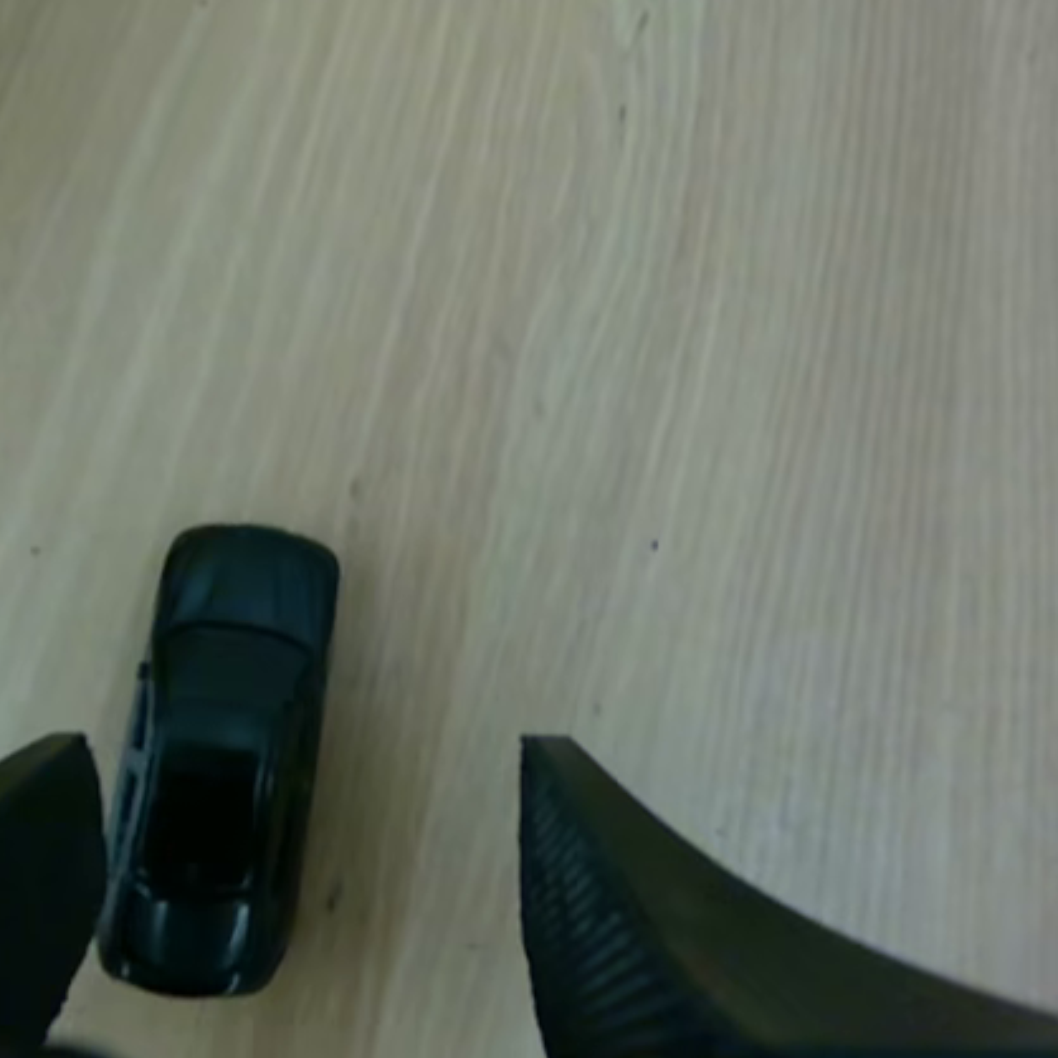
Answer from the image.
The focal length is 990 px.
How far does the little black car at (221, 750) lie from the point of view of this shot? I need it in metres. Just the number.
0.133

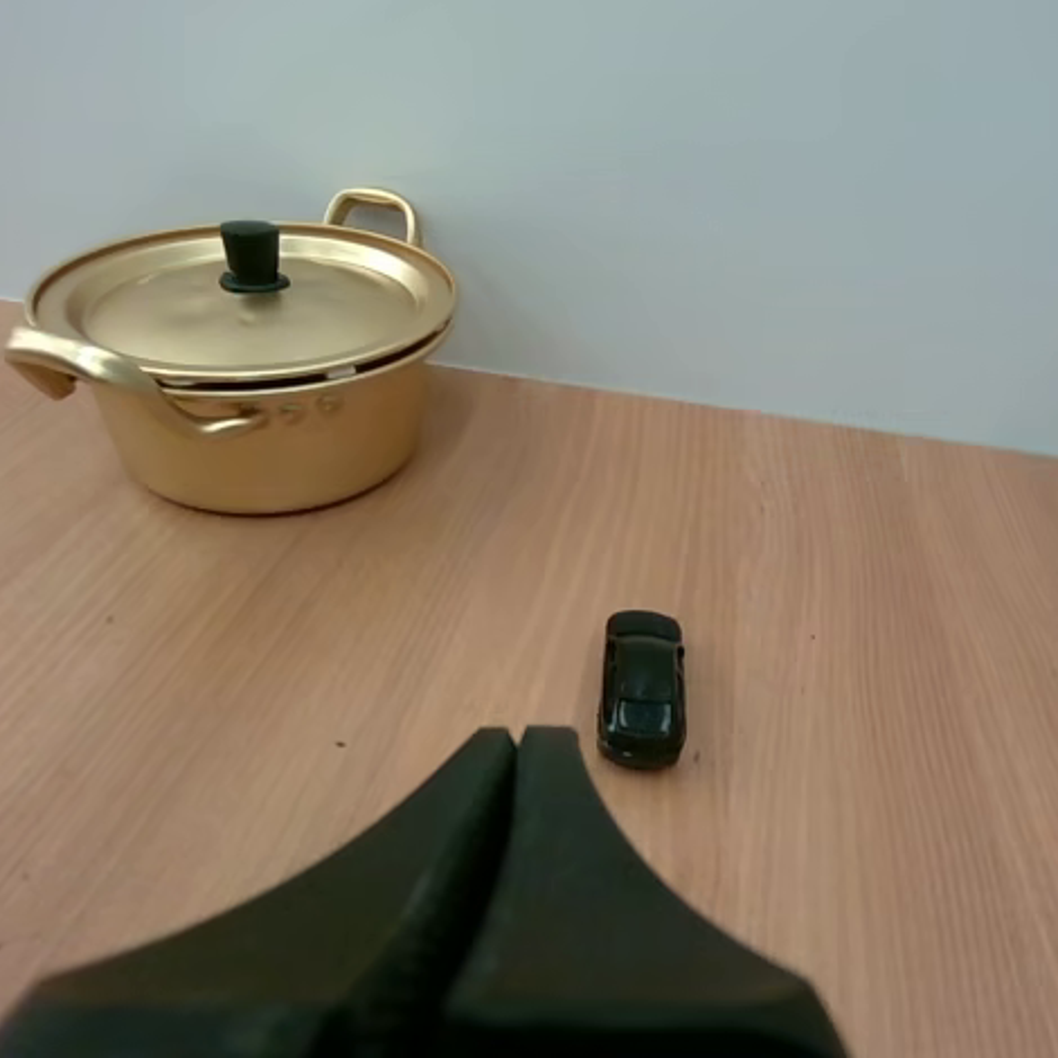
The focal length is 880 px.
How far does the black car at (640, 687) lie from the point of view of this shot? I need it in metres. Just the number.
0.273

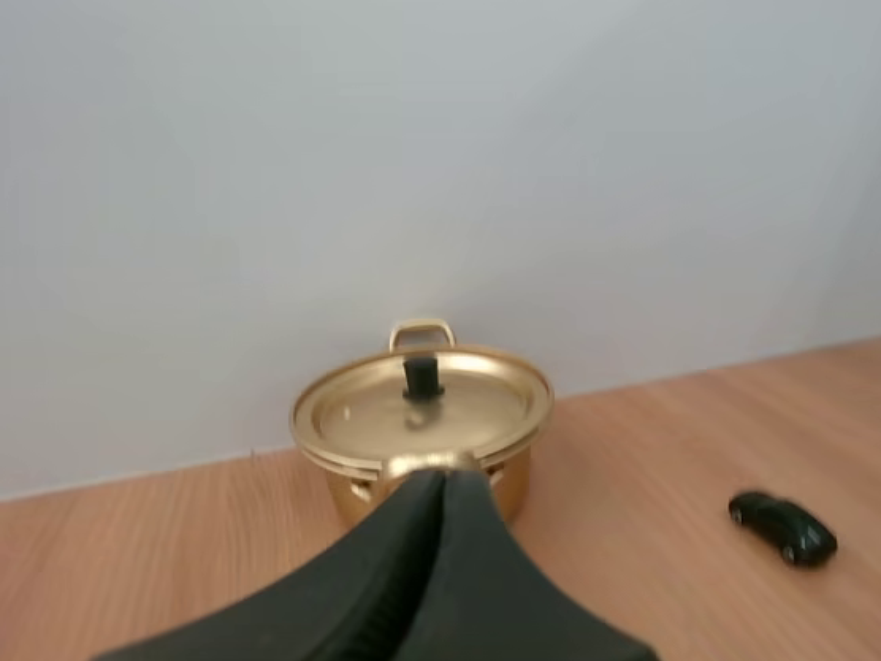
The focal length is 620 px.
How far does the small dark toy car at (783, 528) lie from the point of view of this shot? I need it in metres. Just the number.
0.355

